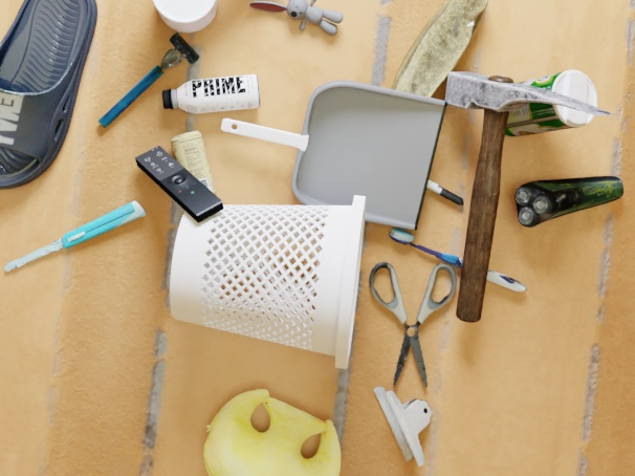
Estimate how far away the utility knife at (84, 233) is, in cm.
115.2
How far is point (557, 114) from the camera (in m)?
1.113
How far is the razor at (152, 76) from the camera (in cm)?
115.7
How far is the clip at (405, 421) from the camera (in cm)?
118.1
